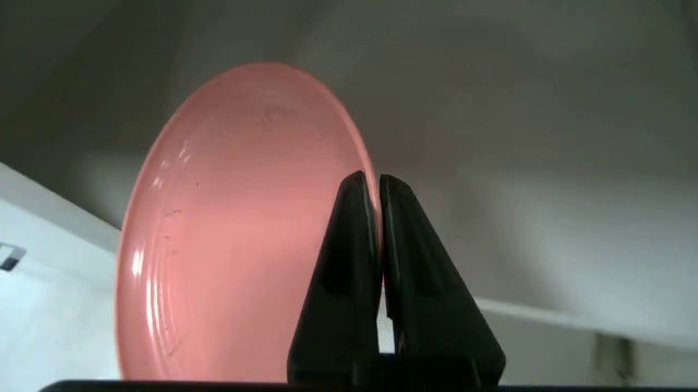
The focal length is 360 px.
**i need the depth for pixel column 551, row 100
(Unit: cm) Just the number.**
25.8

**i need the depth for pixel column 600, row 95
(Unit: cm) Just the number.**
24.8

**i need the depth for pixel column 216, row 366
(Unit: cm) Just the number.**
15.9

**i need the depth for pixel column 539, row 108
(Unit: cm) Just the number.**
25.7

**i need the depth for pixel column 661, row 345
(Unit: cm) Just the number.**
16.3

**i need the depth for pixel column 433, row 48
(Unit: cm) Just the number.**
33.2

